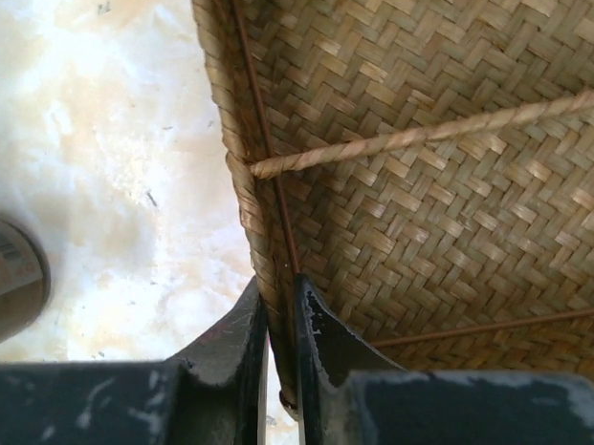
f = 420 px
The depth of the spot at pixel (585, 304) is 163 millimeters.
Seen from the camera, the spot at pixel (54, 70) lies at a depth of 185 millimeters.
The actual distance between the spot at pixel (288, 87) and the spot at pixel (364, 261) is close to 78 millimeters.
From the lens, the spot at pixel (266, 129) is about 166 millimeters away.
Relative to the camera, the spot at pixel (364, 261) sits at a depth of 173 millimeters.
